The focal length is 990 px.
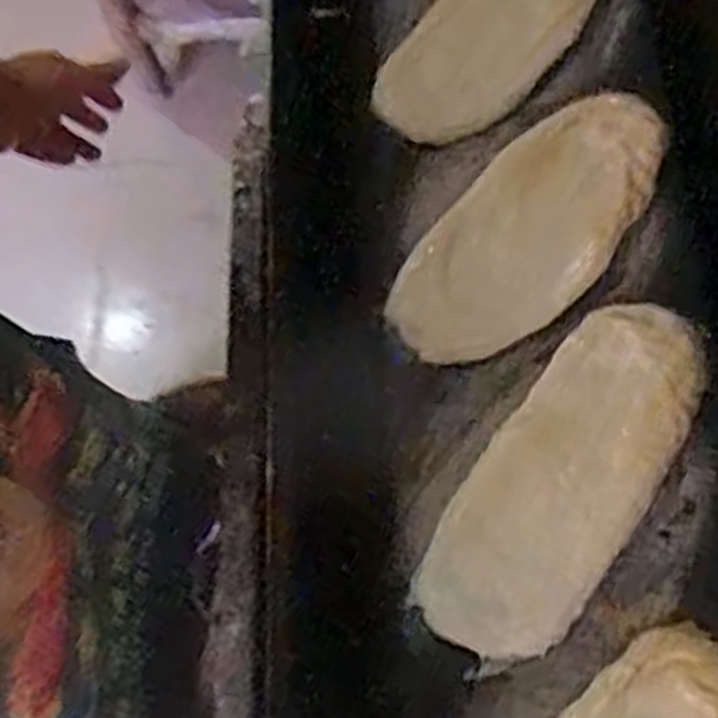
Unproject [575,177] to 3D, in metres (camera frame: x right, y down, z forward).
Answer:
(0.121, -0.102, 0.543)

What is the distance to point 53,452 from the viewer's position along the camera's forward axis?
59.6cm

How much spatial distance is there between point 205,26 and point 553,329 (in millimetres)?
1052

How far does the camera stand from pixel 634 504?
0.48 metres

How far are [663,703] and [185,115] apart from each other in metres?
1.24

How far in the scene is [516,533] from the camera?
19.02 inches

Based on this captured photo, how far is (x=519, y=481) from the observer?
1.615 ft

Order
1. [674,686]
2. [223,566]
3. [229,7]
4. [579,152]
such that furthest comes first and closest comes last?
[229,7], [223,566], [579,152], [674,686]

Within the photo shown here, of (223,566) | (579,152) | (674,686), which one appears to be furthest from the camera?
(223,566)

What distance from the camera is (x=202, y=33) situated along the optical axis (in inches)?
56.18

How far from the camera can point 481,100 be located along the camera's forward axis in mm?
593

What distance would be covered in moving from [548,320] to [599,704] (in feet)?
0.63

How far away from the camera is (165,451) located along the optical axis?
0.76m

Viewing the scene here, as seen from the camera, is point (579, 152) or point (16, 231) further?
point (16, 231)

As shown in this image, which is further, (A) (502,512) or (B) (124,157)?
(B) (124,157)

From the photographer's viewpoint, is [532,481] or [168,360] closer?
[532,481]

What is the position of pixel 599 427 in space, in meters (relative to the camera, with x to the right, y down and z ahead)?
(0.121, 0.034, 0.495)

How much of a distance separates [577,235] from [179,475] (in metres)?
0.37

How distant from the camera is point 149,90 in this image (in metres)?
1.49

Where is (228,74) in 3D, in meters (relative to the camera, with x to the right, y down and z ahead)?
(-0.194, -0.421, 1.453)

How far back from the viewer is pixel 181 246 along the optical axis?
151.6cm

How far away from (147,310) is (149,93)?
1.077 feet
